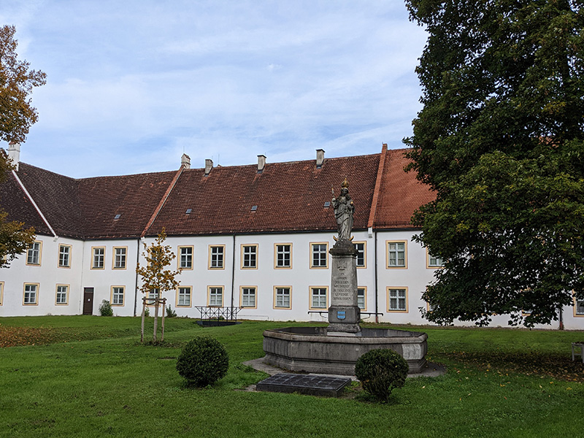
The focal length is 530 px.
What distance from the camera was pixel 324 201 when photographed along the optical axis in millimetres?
32424

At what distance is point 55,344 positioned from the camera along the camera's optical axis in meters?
16.7

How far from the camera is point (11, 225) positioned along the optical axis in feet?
73.5

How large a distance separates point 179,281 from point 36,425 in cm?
2697

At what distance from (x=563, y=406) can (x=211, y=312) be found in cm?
2604

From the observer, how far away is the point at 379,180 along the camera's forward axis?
105 feet

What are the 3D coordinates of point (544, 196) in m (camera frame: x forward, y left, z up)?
(11.98, -5.70, 0.50)

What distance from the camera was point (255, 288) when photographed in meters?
32.7

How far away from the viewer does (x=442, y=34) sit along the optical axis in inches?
644

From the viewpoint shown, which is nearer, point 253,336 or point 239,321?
point 253,336

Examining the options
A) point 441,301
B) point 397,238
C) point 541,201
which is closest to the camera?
point 541,201

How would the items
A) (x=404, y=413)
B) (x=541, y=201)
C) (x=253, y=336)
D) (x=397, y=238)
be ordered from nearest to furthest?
(x=404, y=413) < (x=541, y=201) < (x=253, y=336) < (x=397, y=238)

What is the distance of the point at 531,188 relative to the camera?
38.9 feet

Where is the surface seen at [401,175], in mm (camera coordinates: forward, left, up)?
(32150, -6661, 2634)

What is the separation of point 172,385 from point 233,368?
227cm

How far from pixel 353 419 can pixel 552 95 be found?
934 cm

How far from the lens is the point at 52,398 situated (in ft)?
28.3

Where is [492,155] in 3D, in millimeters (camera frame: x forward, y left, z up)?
(12916, -4874, 1554)

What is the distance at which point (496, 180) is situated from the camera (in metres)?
12.6

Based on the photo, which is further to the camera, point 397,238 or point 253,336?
point 397,238

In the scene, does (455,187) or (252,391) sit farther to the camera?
(455,187)

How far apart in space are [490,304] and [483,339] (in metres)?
7.99

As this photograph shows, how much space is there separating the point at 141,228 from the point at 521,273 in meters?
26.9
